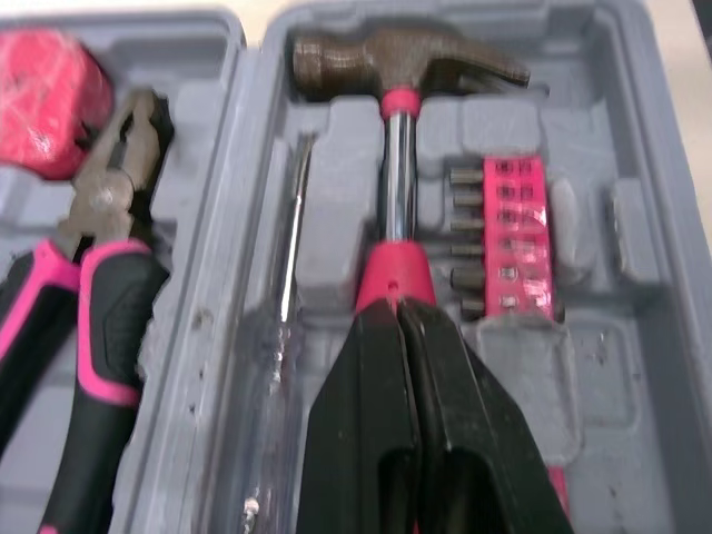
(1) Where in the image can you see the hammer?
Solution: (x=398, y=132)
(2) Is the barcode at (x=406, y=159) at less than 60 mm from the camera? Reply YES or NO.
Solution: not in view
